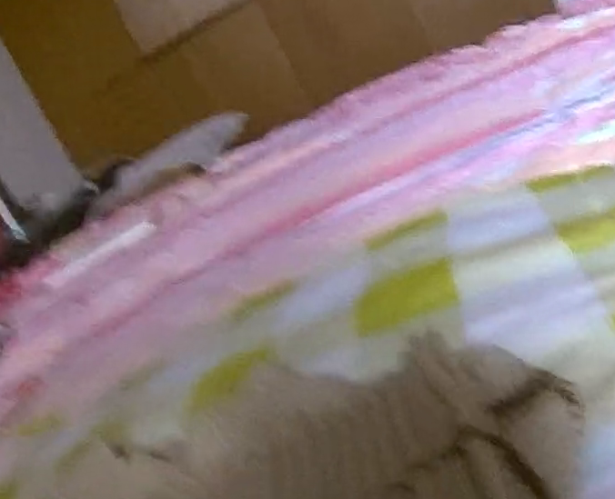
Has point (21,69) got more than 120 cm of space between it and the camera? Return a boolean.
true

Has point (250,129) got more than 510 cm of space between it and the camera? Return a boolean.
false

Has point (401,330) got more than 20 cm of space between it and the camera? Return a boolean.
true

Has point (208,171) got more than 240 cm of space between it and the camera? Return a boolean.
false

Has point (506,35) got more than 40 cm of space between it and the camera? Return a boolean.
true

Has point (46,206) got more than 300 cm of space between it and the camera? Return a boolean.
false

